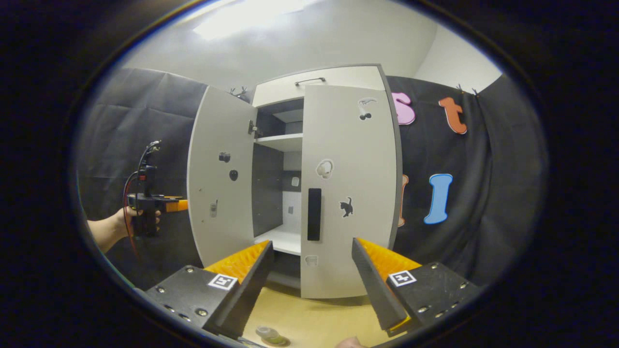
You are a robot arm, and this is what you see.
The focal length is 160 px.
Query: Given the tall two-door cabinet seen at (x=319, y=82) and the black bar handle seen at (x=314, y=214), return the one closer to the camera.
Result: black bar handle
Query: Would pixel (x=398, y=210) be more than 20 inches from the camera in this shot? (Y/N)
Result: N
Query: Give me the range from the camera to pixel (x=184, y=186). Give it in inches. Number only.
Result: 26.9
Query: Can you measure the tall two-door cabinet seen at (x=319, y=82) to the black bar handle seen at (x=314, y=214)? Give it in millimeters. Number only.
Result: 501
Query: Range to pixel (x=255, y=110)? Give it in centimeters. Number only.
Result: 53.3
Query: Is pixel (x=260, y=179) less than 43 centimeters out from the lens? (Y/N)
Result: N
